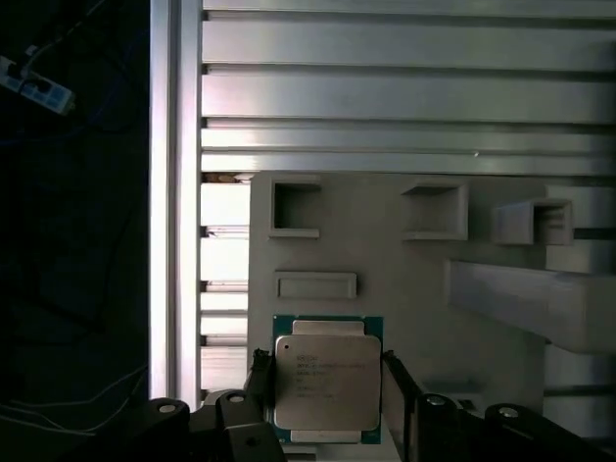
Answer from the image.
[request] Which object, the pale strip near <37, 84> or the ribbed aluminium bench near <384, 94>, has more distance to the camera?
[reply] the pale strip
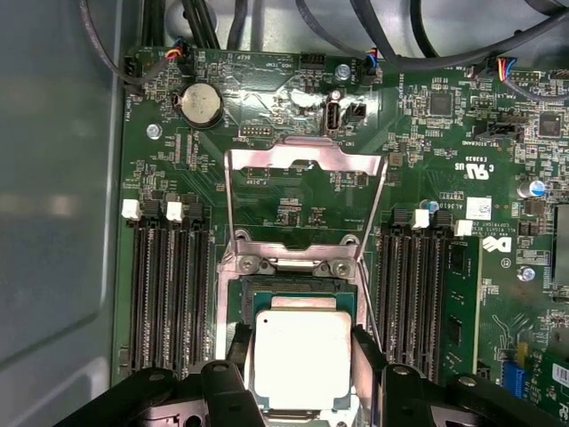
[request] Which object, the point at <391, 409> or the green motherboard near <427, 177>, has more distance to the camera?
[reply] the green motherboard near <427, 177>
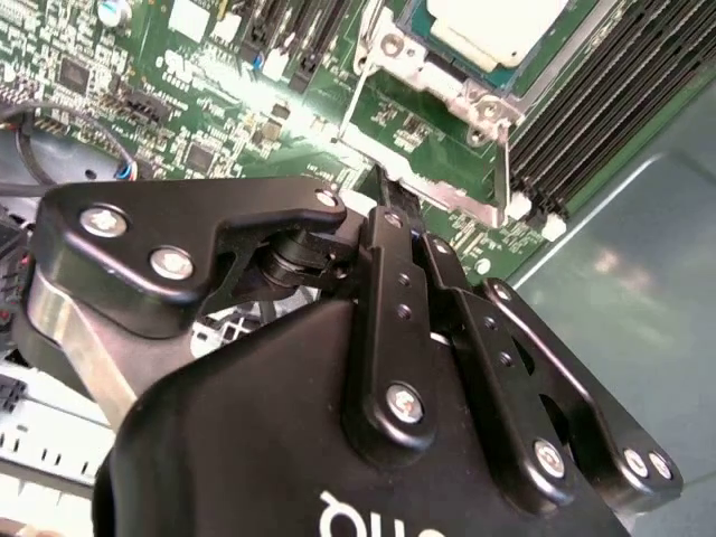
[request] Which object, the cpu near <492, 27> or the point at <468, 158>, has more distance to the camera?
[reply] the point at <468, 158>
